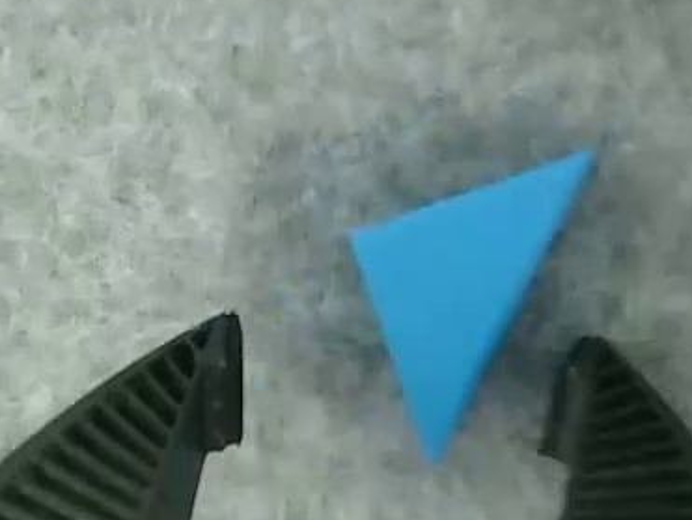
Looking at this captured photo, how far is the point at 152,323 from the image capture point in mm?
132

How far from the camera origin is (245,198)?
0.13 metres

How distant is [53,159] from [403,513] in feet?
0.25

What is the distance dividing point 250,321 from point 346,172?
0.089 feet

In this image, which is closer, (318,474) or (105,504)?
(105,504)

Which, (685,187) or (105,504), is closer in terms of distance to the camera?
(105,504)

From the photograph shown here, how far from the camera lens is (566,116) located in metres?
0.12

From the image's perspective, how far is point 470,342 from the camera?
0.11 m

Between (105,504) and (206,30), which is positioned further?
(206,30)

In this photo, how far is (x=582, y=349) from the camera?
4.76 inches

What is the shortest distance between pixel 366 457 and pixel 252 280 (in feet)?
0.10

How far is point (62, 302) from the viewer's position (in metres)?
0.13

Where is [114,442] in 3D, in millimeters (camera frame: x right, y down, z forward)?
(-27, 21, 98)

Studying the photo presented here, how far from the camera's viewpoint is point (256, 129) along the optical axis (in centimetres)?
12.7

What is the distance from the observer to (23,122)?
13.1cm

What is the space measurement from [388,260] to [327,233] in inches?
0.64

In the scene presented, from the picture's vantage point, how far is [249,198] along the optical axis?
0.13m

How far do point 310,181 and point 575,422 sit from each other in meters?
0.05

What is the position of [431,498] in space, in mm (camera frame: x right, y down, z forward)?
(12, 35, 129)

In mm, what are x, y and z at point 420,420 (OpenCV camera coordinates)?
(10, 21, 115)
